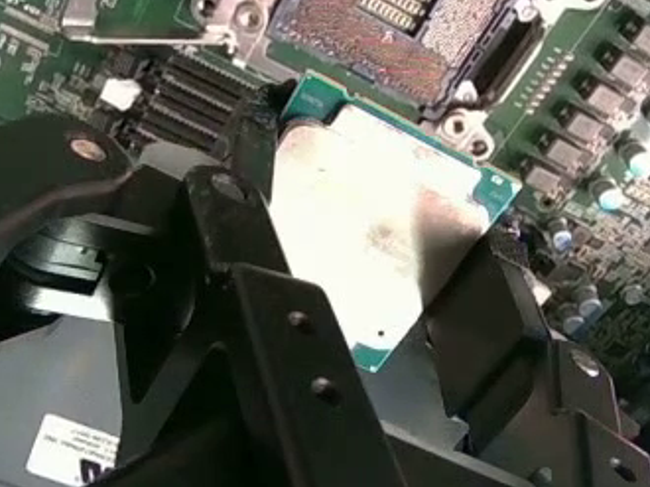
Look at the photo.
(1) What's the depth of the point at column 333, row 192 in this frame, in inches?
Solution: Depth: 5.7 inches.
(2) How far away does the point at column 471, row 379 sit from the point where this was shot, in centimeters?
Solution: 13.5 centimeters, roughly.
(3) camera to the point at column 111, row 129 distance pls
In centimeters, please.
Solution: The camera is 23.5 centimeters from the point at column 111, row 129.
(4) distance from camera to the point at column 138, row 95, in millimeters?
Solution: I'd say 224 millimeters.
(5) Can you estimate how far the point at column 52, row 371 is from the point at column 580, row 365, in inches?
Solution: I'd say 4.7 inches.
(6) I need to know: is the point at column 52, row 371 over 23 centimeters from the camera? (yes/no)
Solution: No
